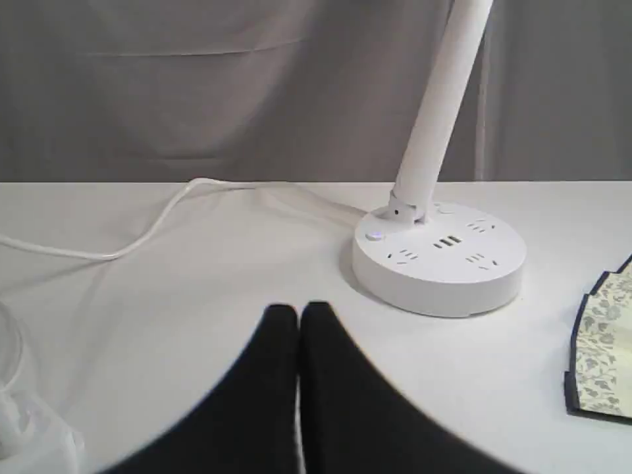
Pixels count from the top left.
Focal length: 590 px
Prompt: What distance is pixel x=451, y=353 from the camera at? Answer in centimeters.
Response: Looks like 44cm.

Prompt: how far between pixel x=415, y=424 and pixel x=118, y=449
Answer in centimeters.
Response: I get 33cm.

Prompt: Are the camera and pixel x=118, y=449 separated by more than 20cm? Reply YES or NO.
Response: YES.

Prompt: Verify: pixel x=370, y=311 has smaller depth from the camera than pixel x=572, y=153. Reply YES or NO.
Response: YES.

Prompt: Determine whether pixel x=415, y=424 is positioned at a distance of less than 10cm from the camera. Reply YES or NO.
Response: YES.

